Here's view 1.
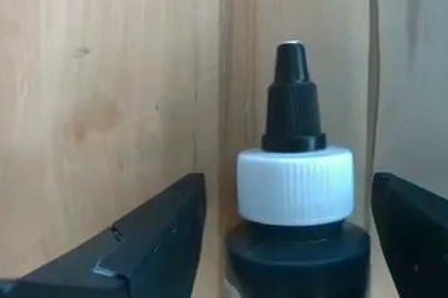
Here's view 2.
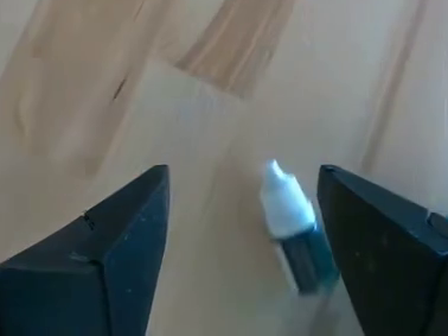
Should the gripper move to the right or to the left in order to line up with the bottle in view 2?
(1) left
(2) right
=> 2
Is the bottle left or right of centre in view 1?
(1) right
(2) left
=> 1
